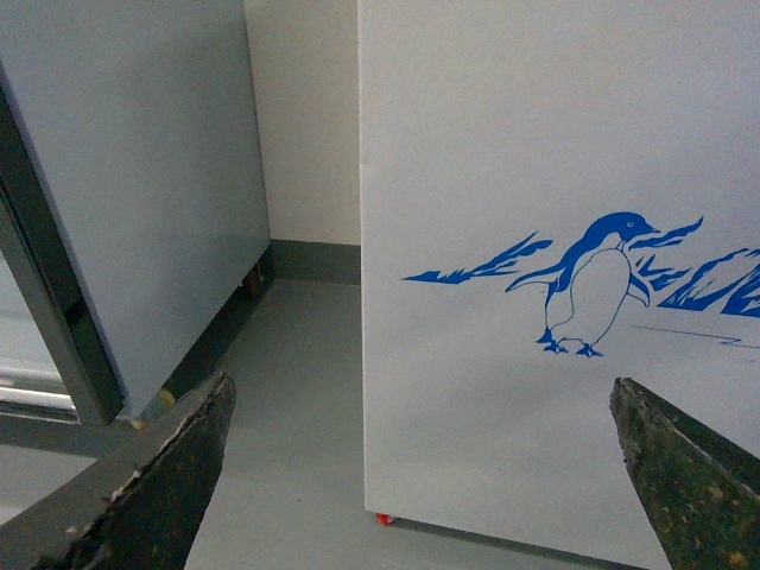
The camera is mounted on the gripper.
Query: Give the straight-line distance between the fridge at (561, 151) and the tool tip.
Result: 0.266 m.
